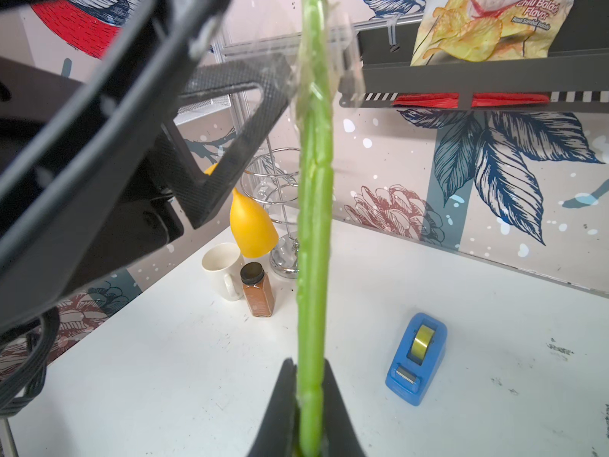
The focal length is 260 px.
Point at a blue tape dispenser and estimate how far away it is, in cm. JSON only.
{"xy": [420, 353], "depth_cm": 37.9}
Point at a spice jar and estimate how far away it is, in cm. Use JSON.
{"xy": [255, 280], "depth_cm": 46.8}
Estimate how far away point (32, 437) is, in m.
0.406
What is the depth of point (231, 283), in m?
0.498
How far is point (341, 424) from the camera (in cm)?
6.5
